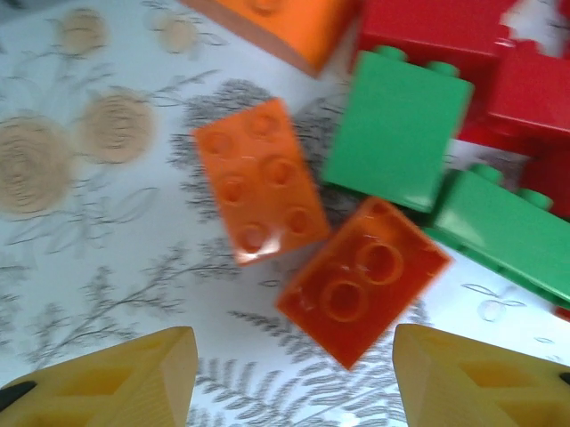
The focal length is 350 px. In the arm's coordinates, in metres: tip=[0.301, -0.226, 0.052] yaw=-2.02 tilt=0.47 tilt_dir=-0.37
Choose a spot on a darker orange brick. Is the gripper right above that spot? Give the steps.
Darker orange brick: pixel (361, 280)
Going straight down, the gripper lands at: (296, 324)
Gap right in the picture ≈ 0.020 m
Gap up in the picture ≈ 0.013 m
Picture right, in the arm's axes = (cos(yaw), sin(yaw)) = (cos(-2.02), sin(-2.02)) = (-0.434, -0.901)
Picture up, in the arm's axes = (-sin(yaw), cos(yaw)) = (0.901, -0.434)
Move = gap right * picture right + gap up * picture up = 0.020 * (-0.434, -0.901) + 0.013 * (0.901, -0.434) = (0.003, -0.024) m
Target = tip + move = (0.301, -0.226) + (0.003, -0.024) = (0.304, -0.250) m
Length of the move = sqrt(0.003^2 + (-0.024)^2) = 0.024 m
Lined up (within 0.02 m)? 0.024 >= 0.02, so no
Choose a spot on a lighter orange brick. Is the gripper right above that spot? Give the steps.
Lighter orange brick: pixel (259, 182)
Going straight down, the gripper lands at: (296, 324)
Gap right in the picture ≈ -0.011 m
Gap up in the picture ≈ 0.044 m
Picture right, in the arm's axes = (cos(yaw), sin(yaw)) = (cos(-2.02), sin(-2.02)) = (-0.434, -0.901)
Picture up, in the arm's axes = (-sin(yaw), cos(yaw)) = (0.901, -0.434)
Move = gap right * picture right + gap up * picture up = -0.011 * (-0.434, -0.901) + 0.044 * (0.901, -0.434) = (0.044, -0.009) m
Target = tip + move = (0.301, -0.226) + (0.044, -0.009) = (0.345, -0.235) m
Length of the move = sqrt(0.044^2 + (-0.009)^2) = 0.045 m
Lined up (within 0.02 m)? 0.045 >= 0.02, so no
